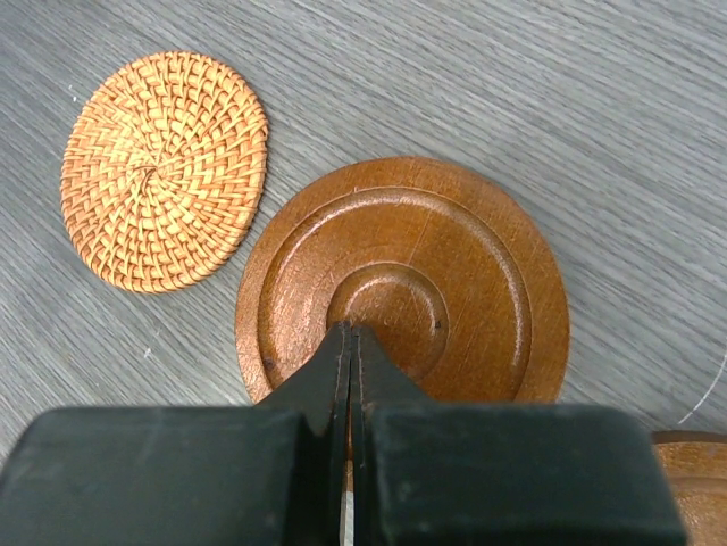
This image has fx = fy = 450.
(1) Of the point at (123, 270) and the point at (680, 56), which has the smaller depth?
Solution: The point at (680, 56) sits closer.
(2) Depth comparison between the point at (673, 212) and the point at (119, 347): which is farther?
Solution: The point at (119, 347) lies farther out.
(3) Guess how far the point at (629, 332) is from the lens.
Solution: It's 13.3 centimetres away.
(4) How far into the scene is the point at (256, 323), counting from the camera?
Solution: The depth is 15.6 centimetres.
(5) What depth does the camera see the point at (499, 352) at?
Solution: I'd say 13.5 centimetres.
